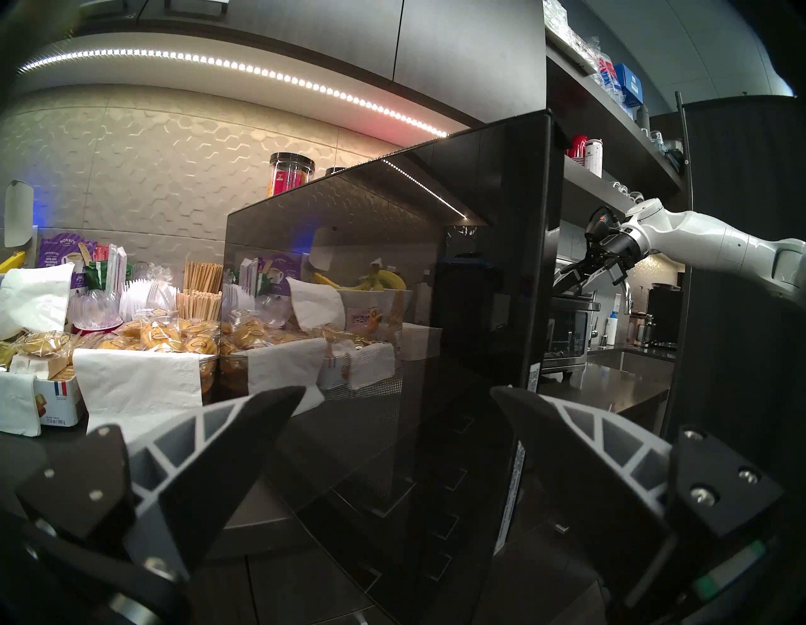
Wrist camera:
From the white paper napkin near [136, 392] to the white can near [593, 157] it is 144.0cm.
